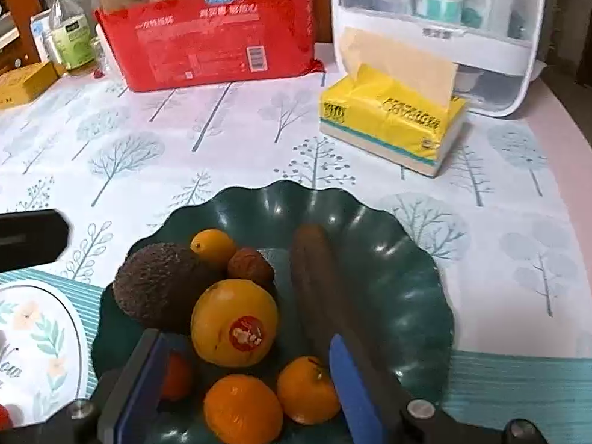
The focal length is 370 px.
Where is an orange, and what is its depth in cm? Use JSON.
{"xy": [242, 410], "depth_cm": 17.4}
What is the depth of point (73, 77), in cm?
62.6
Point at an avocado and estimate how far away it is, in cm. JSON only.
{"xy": [158, 284], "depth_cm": 21.7}
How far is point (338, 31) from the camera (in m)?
0.37
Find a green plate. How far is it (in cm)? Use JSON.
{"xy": [392, 279], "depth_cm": 24.2}
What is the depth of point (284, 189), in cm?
29.6
